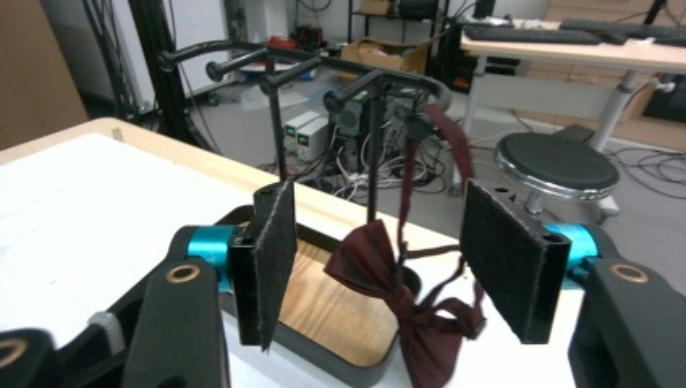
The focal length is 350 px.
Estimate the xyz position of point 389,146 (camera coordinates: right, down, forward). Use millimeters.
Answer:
(233, -237, 1769)

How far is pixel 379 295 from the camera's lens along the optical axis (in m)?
0.23

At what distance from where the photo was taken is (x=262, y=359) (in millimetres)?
258

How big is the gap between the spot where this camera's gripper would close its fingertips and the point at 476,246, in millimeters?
33

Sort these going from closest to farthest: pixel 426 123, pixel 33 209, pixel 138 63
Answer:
1. pixel 426 123
2. pixel 33 209
3. pixel 138 63

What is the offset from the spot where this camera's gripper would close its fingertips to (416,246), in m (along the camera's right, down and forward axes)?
(0.071, 0.051, 0.267)

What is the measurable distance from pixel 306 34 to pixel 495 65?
1.61 meters

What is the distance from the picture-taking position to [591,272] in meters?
0.07

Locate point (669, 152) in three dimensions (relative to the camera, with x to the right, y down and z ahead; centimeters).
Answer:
(185.6, -23.2, 198.7)

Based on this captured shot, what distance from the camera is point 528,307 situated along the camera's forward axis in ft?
0.24

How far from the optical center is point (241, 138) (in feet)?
6.51

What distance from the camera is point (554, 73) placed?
1.97 m

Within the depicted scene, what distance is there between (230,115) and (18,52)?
3.344 ft

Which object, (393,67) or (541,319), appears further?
(393,67)

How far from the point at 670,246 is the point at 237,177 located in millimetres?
1692

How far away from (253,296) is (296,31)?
3489 millimetres

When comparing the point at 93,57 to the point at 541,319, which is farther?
the point at 93,57

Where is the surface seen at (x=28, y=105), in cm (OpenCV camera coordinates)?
(-133.6, -37.3, 148.4)

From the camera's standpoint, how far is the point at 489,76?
5.272 ft

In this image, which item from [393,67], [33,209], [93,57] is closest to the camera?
[33,209]

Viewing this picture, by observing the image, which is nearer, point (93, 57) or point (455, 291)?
point (455, 291)

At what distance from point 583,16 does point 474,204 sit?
2340mm

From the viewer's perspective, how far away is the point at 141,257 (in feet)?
1.11

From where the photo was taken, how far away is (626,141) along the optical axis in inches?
81.80

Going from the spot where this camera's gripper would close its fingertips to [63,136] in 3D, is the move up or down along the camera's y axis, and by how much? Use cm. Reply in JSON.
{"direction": "up", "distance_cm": 10.3}

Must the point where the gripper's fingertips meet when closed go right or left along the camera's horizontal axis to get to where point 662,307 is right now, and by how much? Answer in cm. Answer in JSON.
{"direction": "right", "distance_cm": 4.1}

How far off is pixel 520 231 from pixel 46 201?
511 millimetres
